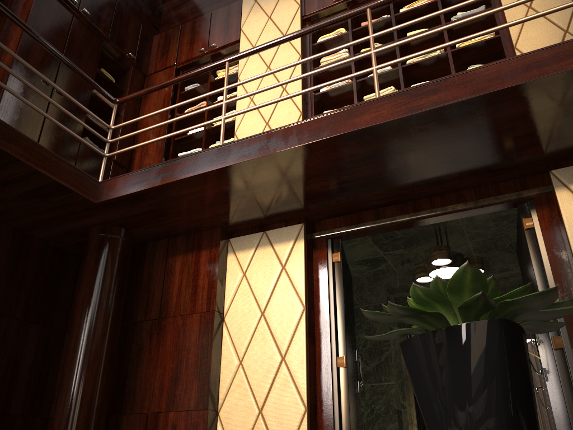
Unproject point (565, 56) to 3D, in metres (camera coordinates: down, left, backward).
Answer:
(-0.70, -1.23, -2.19)

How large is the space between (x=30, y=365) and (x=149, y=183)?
1.60m

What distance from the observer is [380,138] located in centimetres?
259

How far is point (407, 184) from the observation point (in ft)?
9.87

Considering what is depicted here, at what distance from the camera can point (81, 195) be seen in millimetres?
3136

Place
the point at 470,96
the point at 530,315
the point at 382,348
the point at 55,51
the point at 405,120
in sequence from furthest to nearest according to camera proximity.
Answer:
the point at 382,348 → the point at 55,51 → the point at 405,120 → the point at 470,96 → the point at 530,315

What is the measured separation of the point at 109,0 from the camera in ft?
15.4

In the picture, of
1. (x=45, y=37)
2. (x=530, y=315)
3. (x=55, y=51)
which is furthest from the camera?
(x=45, y=37)

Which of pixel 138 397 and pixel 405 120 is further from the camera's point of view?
pixel 138 397

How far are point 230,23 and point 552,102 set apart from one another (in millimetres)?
3260

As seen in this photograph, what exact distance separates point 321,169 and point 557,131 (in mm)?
1236

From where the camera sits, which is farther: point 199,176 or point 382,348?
point 382,348

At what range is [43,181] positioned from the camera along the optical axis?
2979 mm

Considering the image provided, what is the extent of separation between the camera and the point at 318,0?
4.31 meters

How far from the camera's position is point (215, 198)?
3.17 metres

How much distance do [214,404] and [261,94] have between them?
2.38 meters

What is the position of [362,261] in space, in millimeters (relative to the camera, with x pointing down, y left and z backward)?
(407, -668, -4372)

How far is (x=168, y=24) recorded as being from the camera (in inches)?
228

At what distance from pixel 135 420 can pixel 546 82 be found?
3.01 meters

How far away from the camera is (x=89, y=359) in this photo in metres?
3.11

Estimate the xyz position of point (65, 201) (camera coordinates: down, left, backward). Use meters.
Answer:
(-0.09, 1.42, -3.20)

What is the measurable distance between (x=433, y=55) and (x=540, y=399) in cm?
283

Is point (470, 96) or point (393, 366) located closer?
point (470, 96)
